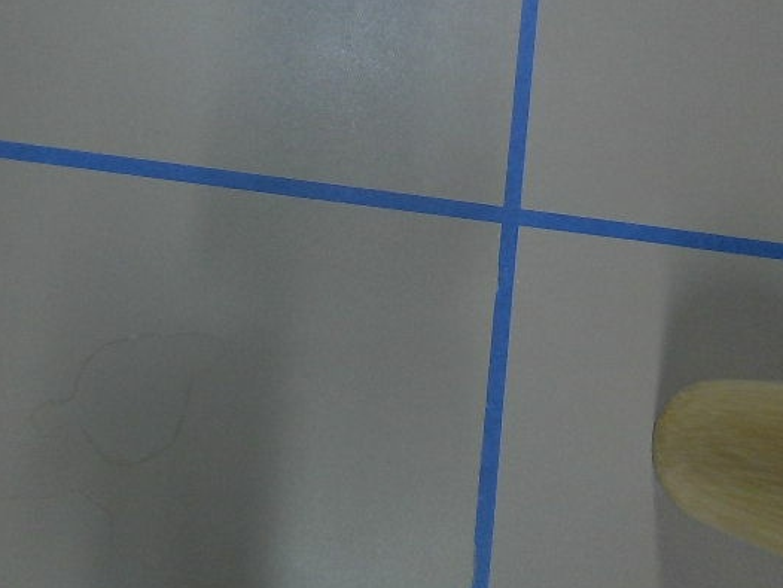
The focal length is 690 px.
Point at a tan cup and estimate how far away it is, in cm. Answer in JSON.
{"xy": [739, 447], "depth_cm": 31.0}
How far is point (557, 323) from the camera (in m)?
0.395
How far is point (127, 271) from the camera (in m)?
0.386
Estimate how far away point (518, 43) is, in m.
0.422
